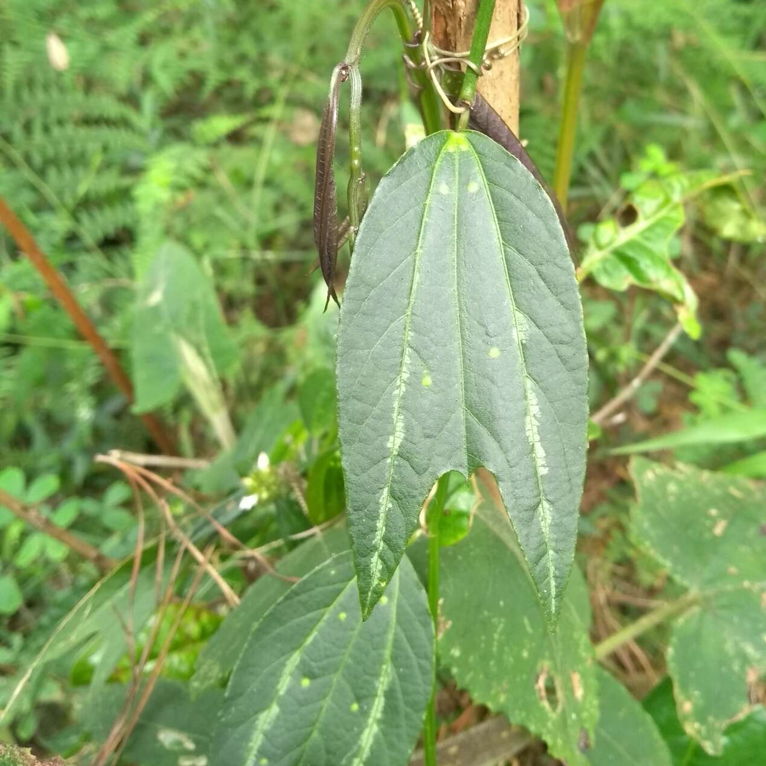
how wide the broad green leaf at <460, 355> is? Somewhere near 5.0 cm.
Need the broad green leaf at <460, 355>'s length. It's 10.1 cm long.
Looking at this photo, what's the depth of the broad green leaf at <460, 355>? Around 18.1 cm.
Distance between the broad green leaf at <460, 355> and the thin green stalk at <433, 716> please ~12.2 cm
